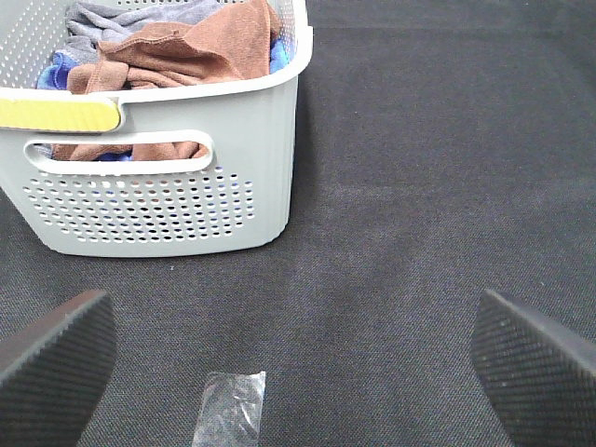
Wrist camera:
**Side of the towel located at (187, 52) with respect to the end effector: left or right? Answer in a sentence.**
In this image, the towel located at (187, 52) sits on the gripper's left.

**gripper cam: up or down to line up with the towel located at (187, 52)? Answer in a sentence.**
To point straight at the towel located at (187, 52), the robot's hand shifts in its camera picture up.

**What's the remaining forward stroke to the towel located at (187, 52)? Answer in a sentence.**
The remaining forward travel before the fingers are even with the towel located at (187, 52) is 14.3 inches.

